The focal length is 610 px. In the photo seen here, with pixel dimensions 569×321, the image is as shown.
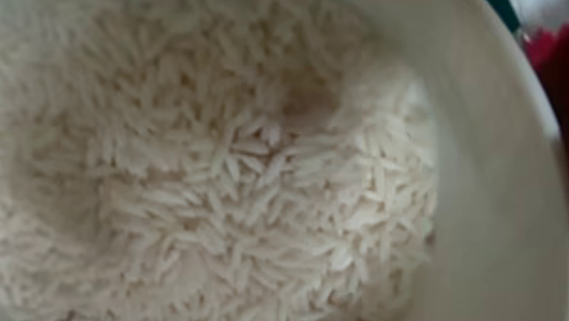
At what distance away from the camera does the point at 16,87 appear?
10.4cm

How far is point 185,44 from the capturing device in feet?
0.317

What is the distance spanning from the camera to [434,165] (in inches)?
3.80

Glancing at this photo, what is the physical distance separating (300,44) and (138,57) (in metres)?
0.025

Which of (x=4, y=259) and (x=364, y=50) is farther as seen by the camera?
(x=4, y=259)

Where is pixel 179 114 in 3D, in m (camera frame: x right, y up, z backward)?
(-0.016, 0.007, -0.100)

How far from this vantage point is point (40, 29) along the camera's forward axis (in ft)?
0.327

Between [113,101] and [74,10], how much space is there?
0.048ft

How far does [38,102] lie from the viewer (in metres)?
0.104

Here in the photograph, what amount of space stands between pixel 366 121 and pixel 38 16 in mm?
53

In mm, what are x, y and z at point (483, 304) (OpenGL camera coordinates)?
(30, -22, -90)

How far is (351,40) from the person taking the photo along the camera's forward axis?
0.299 ft

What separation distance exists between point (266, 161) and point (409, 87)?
26 mm

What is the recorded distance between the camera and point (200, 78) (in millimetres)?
98

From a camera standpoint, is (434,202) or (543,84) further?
(434,202)

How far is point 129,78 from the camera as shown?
0.099 meters
